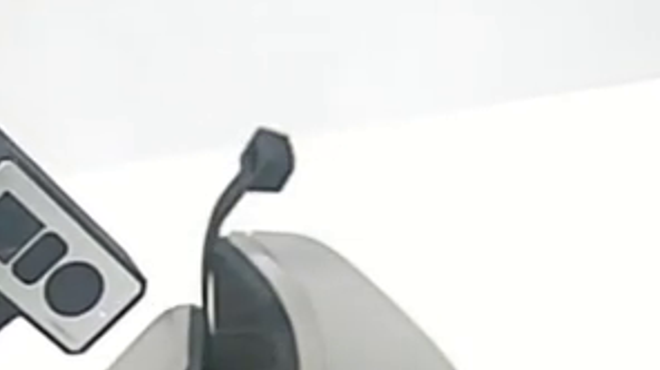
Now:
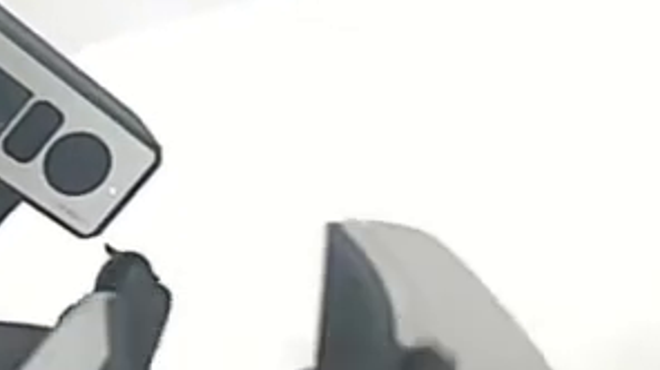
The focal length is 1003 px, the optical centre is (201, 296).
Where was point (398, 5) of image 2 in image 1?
[342, 169]
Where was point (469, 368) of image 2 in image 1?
moved
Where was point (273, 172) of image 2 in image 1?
hidden
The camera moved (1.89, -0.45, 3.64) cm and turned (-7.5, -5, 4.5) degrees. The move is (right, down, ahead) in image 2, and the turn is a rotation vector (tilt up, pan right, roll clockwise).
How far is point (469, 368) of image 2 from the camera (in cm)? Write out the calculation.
Match in image 1: it moved, so can't triangulate
Depth: about 10.2 cm
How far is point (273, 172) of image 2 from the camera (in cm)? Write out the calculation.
Match in image 1: hidden, so can't triangulate
Depth: about 50.2 cm
